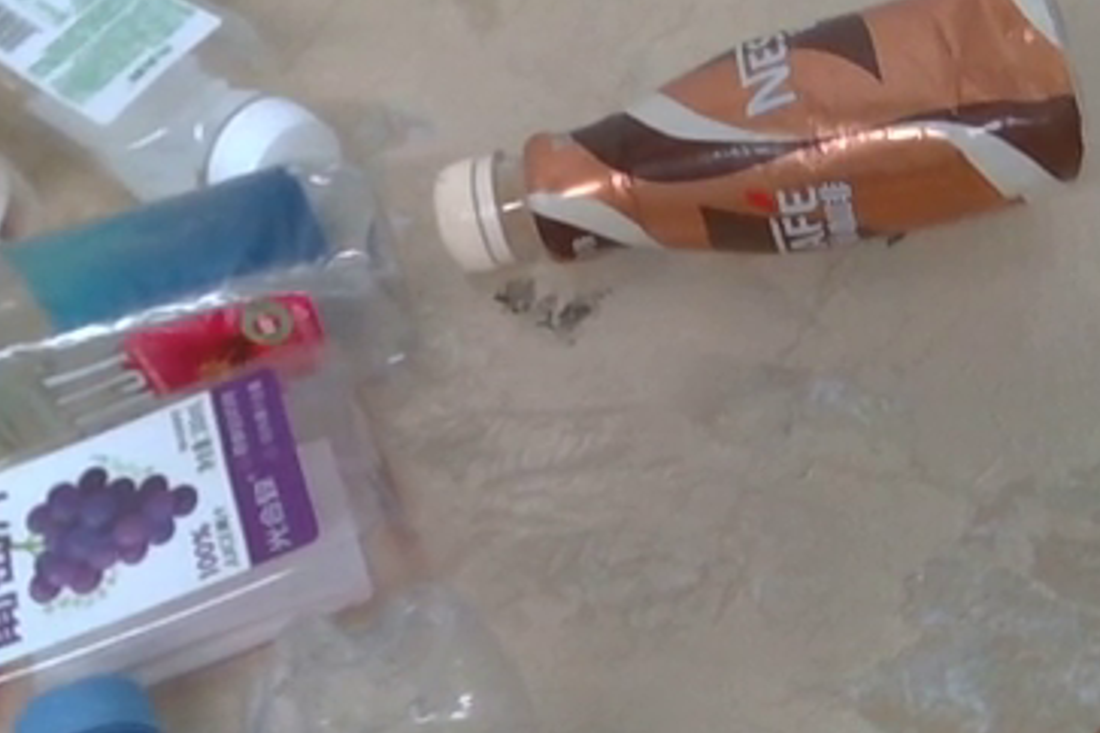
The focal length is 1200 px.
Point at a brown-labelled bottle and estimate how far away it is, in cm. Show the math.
Position in the image: (919, 113)
Edge pixels: (442, 241), (1071, 70)
Size in the image = √((1071 − 442)² + (241 − 70)²) = 652 px
Physical size ≈ 16.2 cm
Depth = focal length × physical size / size in the image = 1200 × 16.2 / 652 = 29.8 cm
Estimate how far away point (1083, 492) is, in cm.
28.3
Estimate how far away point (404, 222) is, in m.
0.373
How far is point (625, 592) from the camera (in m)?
0.293
